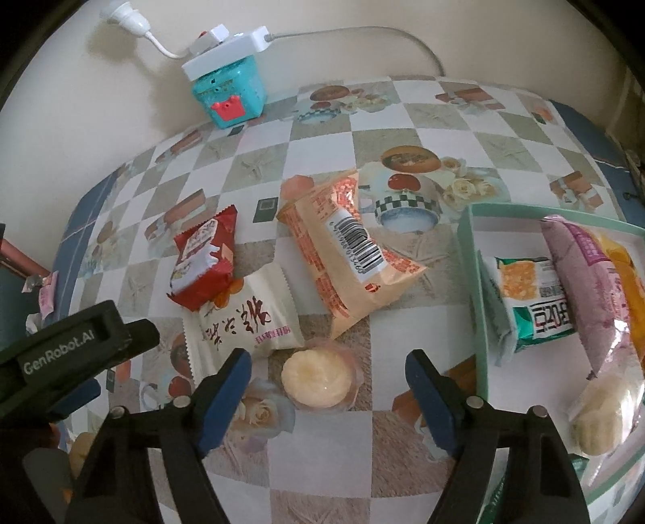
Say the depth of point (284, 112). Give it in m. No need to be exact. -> The camera is separated from point (284, 112) by 0.26 meters.
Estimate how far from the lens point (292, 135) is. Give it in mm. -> Point (292, 135) sits 233 millimeters from the camera.
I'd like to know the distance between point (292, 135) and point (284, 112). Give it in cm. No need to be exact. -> Between point (292, 135) and point (284, 112), the distance is 7 centimeters.
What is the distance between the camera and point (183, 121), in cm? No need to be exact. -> From where the picture was taken, point (183, 121) is about 31 centimeters away.
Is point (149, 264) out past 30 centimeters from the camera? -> No.
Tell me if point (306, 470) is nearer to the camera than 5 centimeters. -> No.
